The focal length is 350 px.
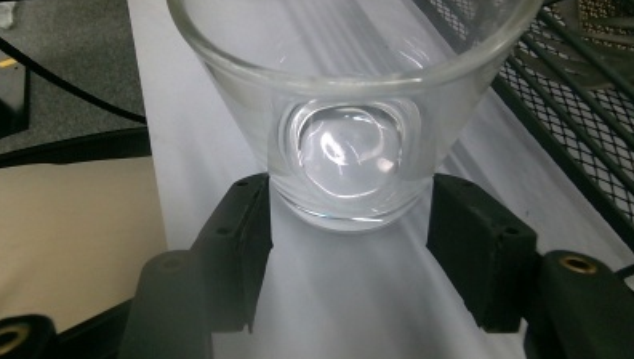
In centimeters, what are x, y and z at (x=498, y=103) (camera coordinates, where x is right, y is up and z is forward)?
(7.9, 3.3, 15.0)

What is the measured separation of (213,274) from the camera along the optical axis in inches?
2.83

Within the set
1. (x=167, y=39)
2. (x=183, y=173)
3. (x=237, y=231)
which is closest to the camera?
(x=237, y=231)

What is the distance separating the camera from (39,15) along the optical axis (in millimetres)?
1293

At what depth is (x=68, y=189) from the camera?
0.233 meters

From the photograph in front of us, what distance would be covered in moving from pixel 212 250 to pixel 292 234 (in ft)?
0.188

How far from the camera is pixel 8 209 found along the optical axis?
217mm

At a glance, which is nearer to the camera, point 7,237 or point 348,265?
point 348,265

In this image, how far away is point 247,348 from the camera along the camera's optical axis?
11.7cm

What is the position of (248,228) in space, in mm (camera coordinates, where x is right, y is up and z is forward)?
(-15, -11, 78)

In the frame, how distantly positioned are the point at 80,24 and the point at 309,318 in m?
1.533

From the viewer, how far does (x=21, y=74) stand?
3.766 feet

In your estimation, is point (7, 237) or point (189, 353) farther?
point (7, 237)

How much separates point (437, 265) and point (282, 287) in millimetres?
56

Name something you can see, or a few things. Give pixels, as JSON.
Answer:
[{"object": "wire basket", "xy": [589, 106]}, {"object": "glass", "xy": [341, 106]}]

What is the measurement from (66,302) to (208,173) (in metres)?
0.135

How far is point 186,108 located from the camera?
0.543 feet

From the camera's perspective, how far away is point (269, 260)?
0.424ft
